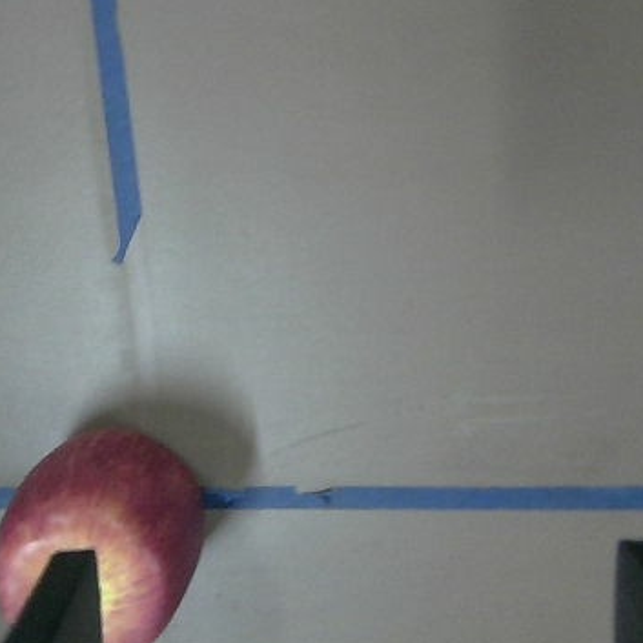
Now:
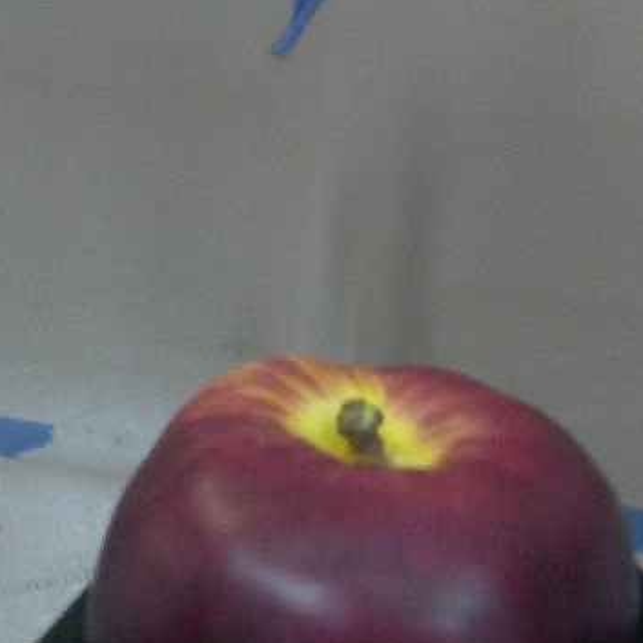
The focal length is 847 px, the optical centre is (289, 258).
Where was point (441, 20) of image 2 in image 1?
[205, 236]
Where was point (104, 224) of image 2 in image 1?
[33, 372]
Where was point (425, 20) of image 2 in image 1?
[196, 237]
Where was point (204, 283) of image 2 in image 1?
[99, 398]
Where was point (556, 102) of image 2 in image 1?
[278, 276]
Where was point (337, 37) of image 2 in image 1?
[148, 251]
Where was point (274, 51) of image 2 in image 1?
[112, 263]
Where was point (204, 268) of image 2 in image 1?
[97, 390]
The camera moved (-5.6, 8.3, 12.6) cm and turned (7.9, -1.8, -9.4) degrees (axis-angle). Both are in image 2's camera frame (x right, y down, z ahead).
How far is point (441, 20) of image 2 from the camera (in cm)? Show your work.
Same point in image 1: (205, 236)
Lens distortion: small
Without the rotation = (205, 236) rotated by (-7.9, 1.8, 9.4) degrees = (227, 341)
Disparity in y = 341 - 20 = 321 px
Pixels from centre = 341 - 258 = 83 px
Depth = (focal length * move down - pixels from centre * move ahead) / disparity = (847 * 8.3 - 83 * 12.6) / 321 = (7030.1 - 1045.8) / 321 = 5984.3 / 321 = 18.6 cm
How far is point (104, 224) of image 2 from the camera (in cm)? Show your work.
Same point in image 1: (33, 372)
Lens distortion: small
Without the rotation = (33, 372) rotated by (-7.9, 1.8, 9.4) degrees = (31, 449)
Disparity in y = 449 - 224 = 225 px
Pixels from centre = 449 - 258 = 191 px
Depth = (focal length * move down - pixels from centre * move ahead) / disparity = (847 * 8.3 - 191 * 12.6) / 225 = (7030.1 - 2406.6) / 225 = 4623.5 / 225 = 20.5 cm
